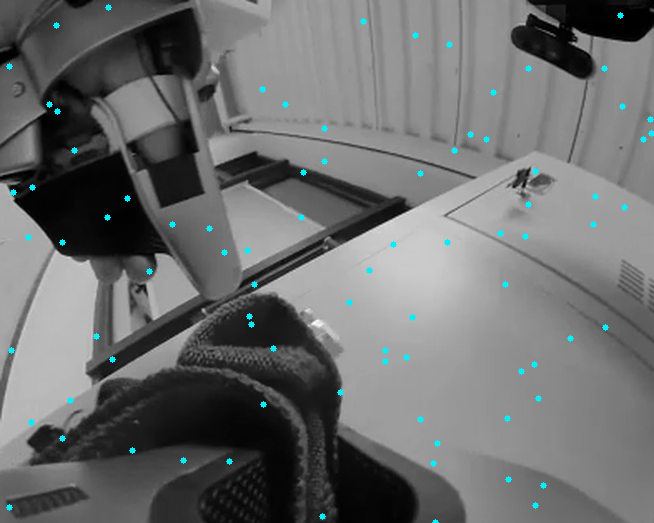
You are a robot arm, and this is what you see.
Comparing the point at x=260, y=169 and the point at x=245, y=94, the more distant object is the point at x=245, y=94.
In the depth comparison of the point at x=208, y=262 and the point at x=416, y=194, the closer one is the point at x=208, y=262.
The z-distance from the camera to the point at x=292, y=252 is 5 ft.
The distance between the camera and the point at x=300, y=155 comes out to 9 ft.
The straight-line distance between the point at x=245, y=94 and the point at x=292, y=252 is 12 ft.
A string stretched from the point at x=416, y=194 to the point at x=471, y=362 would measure 6 ft.
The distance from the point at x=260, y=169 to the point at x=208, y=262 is 10 ft.
